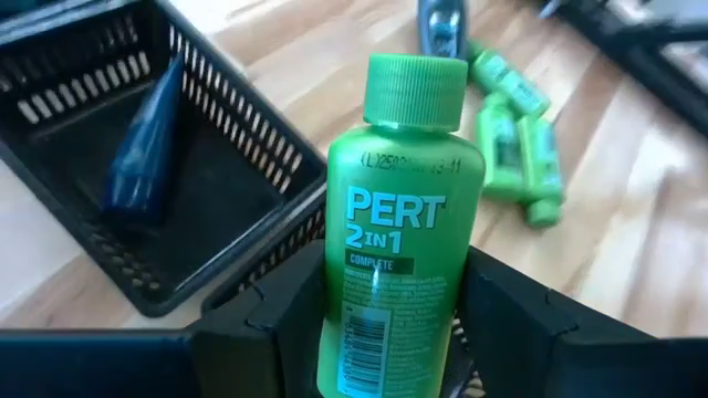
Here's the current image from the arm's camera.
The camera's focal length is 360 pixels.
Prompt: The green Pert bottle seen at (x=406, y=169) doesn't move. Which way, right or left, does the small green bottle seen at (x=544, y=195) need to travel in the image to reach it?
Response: left

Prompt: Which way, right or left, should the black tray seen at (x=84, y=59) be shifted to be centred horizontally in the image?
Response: right

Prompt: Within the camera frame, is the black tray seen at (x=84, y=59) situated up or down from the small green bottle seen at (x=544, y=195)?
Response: up

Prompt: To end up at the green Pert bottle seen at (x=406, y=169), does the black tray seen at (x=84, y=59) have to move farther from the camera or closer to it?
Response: closer

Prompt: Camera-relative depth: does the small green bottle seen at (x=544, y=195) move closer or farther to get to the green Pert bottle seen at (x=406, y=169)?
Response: closer

